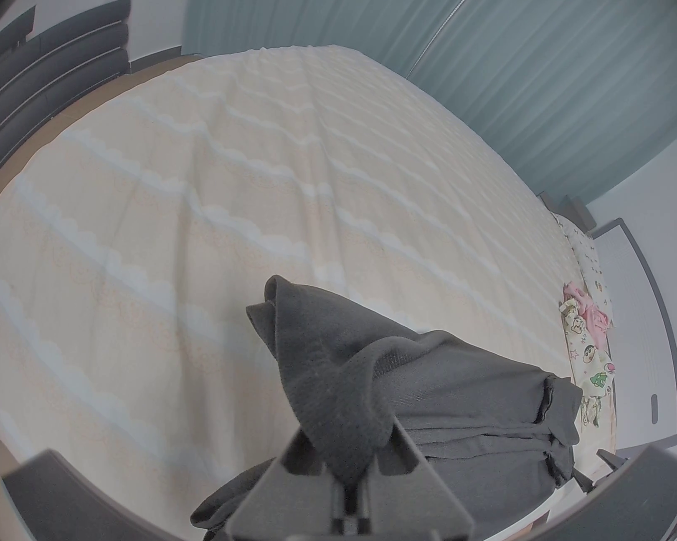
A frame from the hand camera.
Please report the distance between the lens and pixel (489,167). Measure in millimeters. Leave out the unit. 612
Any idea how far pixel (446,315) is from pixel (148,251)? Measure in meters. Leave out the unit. 0.25
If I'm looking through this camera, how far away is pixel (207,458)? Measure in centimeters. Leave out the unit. 8
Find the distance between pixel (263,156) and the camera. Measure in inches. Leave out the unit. 8
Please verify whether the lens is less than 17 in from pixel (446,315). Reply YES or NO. YES
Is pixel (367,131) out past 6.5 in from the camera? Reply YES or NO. YES
